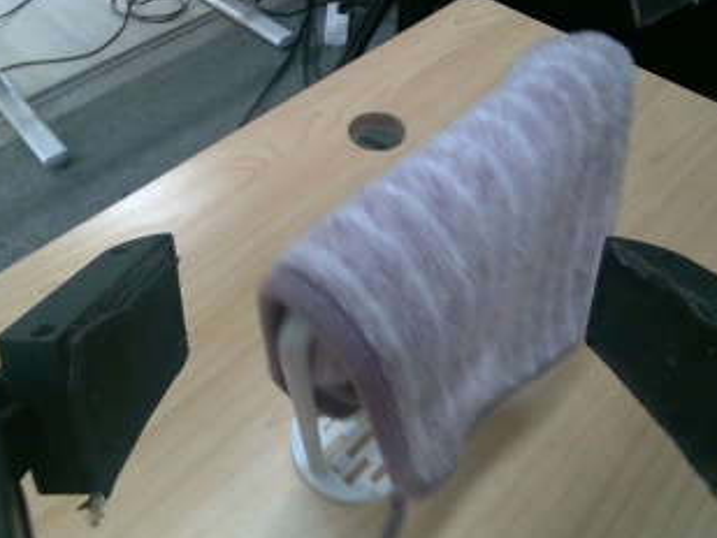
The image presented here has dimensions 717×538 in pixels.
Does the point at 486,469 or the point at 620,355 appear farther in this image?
the point at 486,469

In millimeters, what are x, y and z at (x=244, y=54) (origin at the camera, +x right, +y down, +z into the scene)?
(-356, -672, 1571)

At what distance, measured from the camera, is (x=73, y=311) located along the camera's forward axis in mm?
70

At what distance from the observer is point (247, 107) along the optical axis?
4.664ft

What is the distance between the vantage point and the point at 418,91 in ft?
1.511

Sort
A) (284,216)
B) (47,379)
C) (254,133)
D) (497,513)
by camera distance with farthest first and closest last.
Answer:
1. (254,133)
2. (284,216)
3. (497,513)
4. (47,379)

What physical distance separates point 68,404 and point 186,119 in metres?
1.457

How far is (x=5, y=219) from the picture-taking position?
116.4 centimetres

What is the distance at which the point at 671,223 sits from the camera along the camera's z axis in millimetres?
377

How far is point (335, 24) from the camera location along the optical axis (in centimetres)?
161.3

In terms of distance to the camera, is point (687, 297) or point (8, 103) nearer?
point (687, 297)

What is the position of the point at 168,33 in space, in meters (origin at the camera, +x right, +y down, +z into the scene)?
(-0.619, -0.766, 1.624)

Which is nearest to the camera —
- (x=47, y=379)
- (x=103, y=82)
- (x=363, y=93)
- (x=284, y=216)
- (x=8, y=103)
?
(x=47, y=379)

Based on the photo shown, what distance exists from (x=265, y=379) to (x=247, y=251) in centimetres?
9.8

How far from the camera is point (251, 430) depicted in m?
0.286

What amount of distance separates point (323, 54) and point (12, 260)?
1032mm

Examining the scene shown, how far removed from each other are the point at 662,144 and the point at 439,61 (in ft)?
0.697

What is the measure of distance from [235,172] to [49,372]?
35.2 cm

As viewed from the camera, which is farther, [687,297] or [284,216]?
[284,216]

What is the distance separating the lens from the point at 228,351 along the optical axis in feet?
1.027

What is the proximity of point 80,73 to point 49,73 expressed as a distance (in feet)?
0.290

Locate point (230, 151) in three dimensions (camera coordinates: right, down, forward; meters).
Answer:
(-0.105, -0.096, 0.414)

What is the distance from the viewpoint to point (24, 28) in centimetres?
161.5
